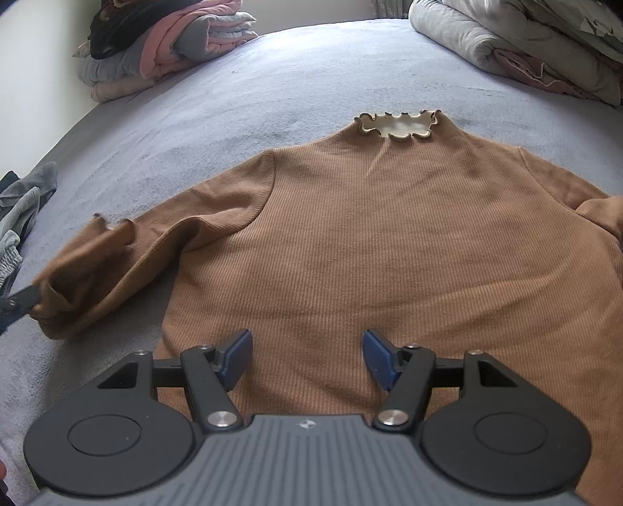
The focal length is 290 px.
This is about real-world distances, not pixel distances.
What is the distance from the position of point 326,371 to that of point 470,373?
8.9cm

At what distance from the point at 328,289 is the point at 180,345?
0.319 ft

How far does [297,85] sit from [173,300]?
0.422 meters

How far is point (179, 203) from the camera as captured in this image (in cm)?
26.5

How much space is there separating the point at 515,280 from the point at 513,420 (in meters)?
0.140

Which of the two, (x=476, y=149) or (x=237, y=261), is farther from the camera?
(x=476, y=149)

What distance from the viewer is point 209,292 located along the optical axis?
0.598 ft

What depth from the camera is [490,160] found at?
221 millimetres

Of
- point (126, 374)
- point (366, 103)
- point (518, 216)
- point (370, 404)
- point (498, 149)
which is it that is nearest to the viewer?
point (126, 374)

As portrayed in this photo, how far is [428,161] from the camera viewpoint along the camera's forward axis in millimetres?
236

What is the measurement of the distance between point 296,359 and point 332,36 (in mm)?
975

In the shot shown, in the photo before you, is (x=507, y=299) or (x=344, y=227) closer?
(x=507, y=299)

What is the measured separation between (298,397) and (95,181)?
48.8cm

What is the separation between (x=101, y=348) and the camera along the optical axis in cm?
18.7

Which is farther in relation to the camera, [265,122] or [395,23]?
[395,23]

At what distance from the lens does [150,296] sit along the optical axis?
20.8 centimetres

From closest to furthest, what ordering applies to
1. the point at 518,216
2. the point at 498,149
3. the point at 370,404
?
the point at 370,404 → the point at 518,216 → the point at 498,149

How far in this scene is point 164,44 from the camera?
66.8 cm

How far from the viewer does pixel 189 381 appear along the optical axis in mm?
73

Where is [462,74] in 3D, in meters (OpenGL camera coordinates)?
(0.281, 0.343, -0.385)

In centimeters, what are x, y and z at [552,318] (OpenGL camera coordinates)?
(15.2, -3.4, -13.0)

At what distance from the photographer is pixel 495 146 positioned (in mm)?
224

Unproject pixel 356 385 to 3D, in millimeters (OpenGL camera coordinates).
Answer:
(25, -64, -140)
